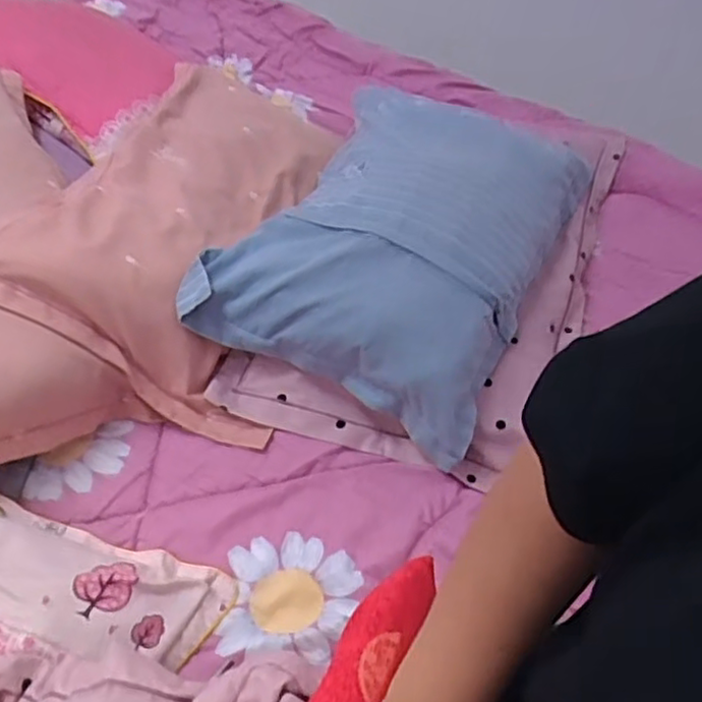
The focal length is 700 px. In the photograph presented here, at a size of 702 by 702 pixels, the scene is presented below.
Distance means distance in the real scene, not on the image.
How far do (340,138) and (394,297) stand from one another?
48.5 cm

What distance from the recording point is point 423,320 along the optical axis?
2.900ft

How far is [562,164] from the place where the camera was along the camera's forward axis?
43.60 inches

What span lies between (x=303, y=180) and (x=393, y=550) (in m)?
0.606

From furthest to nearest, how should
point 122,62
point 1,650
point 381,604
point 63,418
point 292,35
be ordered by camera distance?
point 292,35
point 122,62
point 63,418
point 1,650
point 381,604

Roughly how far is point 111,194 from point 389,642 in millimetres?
762

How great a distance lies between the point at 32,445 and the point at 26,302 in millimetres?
181

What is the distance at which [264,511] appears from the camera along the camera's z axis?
885 mm

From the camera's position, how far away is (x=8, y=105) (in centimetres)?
108.8

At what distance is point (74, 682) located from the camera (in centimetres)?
64.0

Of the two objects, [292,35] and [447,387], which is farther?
[292,35]

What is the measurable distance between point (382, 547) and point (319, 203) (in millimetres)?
471

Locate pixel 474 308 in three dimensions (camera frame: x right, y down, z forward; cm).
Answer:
(16.0, -5.5, 90.1)

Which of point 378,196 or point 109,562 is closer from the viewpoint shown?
point 109,562

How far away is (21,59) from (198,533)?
100.0cm

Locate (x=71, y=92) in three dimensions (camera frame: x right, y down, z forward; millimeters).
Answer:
(-543, -504, 1355)

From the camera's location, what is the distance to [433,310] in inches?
34.89

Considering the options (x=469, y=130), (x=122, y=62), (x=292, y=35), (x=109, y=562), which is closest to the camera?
(x=109, y=562)

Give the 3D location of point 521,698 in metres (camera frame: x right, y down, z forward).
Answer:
(0.097, 0.197, 0.396)

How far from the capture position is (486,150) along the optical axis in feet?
3.391

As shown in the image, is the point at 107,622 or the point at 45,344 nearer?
the point at 107,622

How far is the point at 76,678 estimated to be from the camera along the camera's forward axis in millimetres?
645

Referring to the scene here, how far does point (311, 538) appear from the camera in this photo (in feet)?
2.823
